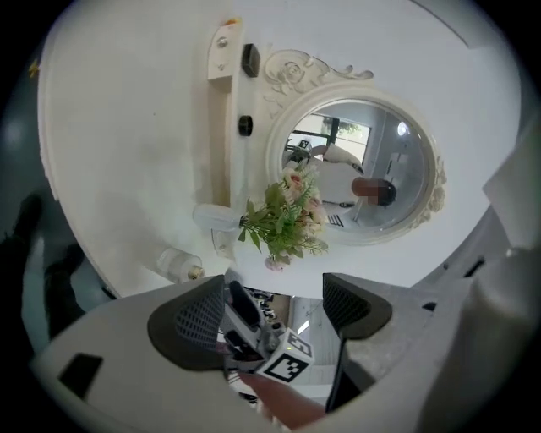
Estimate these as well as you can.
[request] what depth is the bottle located at (179, 264) at
A) 12.9 centimeters B) 18.6 centimeters
[reply] B
[request] does pixel (215, 181) exceed 60 centimeters in distance from the camera
A) Yes B) No
[reply] B
[request] Which is nearest the camera out of pixel (191, 186) and pixel (226, 180)?
A) pixel (191, 186) B) pixel (226, 180)
[reply] A
[request] depth from camera for pixel (189, 114)
A) 4.9 centimeters B) 39.1 centimeters C) 9.8 centimeters D) 19.6 centimeters
[reply] D
[request] need distance the bottle located at (179, 264) to pixel (191, 186)
A) 17.2 centimeters B) 3.9 centimeters C) 8.2 centimeters
[reply] A
